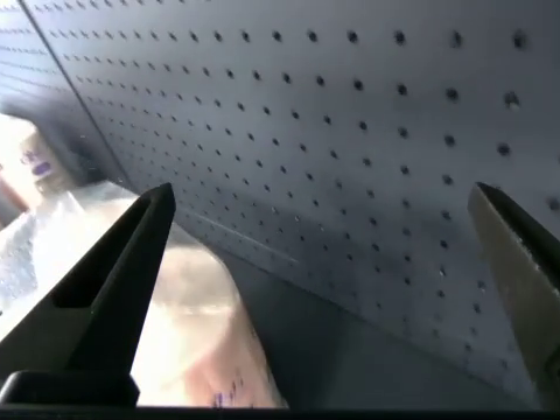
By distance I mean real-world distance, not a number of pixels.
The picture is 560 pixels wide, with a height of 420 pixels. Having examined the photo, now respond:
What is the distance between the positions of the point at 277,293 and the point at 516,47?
0.31 meters

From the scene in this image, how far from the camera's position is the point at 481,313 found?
0.793 feet

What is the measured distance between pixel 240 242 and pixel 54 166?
309 mm

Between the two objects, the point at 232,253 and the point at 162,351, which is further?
the point at 232,253

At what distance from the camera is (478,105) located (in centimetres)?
16.1

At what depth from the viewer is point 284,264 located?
38.4 cm

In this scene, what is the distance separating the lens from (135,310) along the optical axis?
0.317 feet

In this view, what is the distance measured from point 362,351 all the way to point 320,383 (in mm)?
45

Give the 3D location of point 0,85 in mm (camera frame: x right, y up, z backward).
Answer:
(-503, 224, -695)

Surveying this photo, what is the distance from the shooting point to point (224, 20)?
0.765ft

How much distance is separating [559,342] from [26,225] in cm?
28.5

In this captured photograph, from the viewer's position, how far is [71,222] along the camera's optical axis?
24.7 centimetres

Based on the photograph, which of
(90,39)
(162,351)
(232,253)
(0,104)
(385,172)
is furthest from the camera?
(0,104)

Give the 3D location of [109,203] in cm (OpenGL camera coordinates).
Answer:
(-11.2, 0.4, -25.4)

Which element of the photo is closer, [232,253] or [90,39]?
[90,39]

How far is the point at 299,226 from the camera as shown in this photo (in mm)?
322

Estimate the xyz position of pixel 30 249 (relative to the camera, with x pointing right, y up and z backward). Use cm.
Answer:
(-15.9, -2.5, -24.6)

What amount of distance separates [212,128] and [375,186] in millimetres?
150

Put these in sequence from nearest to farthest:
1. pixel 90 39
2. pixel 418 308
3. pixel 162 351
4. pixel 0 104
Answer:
pixel 162 351 → pixel 418 308 → pixel 90 39 → pixel 0 104

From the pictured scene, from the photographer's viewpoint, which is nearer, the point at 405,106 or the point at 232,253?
the point at 405,106

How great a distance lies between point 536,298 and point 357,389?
0.26m

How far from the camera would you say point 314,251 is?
33.1cm

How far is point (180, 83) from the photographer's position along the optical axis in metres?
0.31
